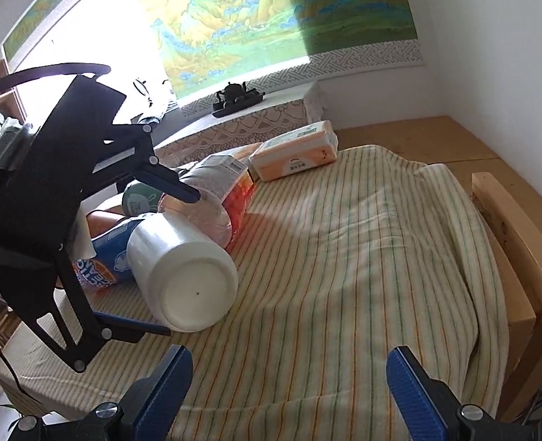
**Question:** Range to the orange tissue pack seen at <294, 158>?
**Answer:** 41 centimeters.

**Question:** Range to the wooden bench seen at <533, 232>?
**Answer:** 21 centimeters.

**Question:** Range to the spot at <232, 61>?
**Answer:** 163 centimeters.

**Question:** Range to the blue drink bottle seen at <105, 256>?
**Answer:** 29 centimeters.

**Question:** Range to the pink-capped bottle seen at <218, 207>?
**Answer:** 28 centimeters.

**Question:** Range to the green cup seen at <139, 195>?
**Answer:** 40 centimeters.

